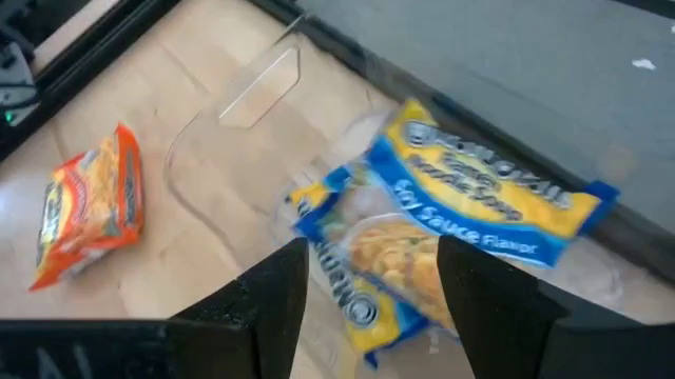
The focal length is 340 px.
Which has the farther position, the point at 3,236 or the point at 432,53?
the point at 3,236

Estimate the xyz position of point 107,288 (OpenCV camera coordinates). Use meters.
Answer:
(-0.215, 0.091, 0.313)

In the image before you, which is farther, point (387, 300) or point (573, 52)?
point (573, 52)

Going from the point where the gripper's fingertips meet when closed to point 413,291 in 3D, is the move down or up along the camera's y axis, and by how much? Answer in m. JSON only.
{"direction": "down", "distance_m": 0.031}

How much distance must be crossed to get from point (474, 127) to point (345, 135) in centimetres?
10.5

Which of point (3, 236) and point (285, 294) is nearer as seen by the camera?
point (285, 294)

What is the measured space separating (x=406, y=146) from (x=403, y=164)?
12 mm

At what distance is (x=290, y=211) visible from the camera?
0.933ft

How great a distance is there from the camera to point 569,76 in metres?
0.243

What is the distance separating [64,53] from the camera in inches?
18.35

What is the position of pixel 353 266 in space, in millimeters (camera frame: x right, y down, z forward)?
(8, 42, 188)

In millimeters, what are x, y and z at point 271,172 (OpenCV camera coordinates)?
(-61, -17, 305)

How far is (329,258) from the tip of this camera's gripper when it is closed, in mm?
90

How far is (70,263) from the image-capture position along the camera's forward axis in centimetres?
30.8

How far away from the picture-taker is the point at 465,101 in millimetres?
254

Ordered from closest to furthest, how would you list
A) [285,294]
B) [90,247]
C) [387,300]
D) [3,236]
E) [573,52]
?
1. [285,294]
2. [387,300]
3. [573,52]
4. [90,247]
5. [3,236]

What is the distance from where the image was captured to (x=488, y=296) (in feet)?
0.249

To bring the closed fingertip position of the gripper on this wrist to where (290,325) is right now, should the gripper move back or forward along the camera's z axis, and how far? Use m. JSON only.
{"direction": "back", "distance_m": 0.027}

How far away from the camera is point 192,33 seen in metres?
0.426

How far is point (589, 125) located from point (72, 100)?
0.578 meters

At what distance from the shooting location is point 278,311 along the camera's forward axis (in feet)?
0.238

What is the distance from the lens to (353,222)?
0.633ft

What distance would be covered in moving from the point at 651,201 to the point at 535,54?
0.131 meters

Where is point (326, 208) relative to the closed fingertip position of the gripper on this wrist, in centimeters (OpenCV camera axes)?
(-1.8, -0.8, 9.1)

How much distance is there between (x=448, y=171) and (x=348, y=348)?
13.7cm

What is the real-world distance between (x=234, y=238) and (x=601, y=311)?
0.268 m

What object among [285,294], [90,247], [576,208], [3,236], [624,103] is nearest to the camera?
[285,294]
